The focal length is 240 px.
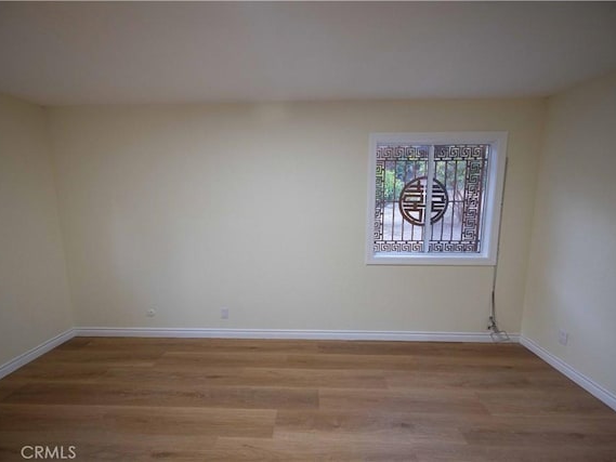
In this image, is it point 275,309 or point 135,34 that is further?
point 275,309

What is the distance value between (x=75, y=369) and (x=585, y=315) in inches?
167

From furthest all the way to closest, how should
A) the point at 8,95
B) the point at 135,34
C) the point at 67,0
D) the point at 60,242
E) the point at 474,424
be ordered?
the point at 60,242
the point at 8,95
the point at 474,424
the point at 135,34
the point at 67,0

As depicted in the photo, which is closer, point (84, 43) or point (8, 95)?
point (84, 43)

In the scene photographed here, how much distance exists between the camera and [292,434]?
1.51 metres

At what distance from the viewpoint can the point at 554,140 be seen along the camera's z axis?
2.15 m

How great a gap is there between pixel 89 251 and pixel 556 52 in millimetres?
4145

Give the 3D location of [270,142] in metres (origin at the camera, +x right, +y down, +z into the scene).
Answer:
(-0.36, -0.85, 2.35)

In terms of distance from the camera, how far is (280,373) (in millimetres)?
2063

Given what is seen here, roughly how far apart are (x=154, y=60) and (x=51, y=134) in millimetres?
1710

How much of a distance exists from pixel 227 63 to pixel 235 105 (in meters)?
0.72

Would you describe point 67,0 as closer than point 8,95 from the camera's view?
Yes

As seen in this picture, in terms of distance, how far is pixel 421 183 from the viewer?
2.44 m

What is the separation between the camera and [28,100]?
2171mm

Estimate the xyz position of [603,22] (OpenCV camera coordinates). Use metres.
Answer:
(1.50, -1.06, 1.25)

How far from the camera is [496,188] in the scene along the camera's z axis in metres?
2.33

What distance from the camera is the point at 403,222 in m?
2.51

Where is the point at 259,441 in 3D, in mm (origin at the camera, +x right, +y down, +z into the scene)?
(-292, 1269, 1469)

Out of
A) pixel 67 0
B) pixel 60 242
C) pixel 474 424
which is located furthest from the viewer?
pixel 60 242

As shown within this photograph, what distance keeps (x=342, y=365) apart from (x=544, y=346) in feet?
6.15

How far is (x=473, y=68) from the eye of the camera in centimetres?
169

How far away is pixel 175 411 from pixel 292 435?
2.74 feet

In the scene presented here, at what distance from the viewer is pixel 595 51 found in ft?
4.90
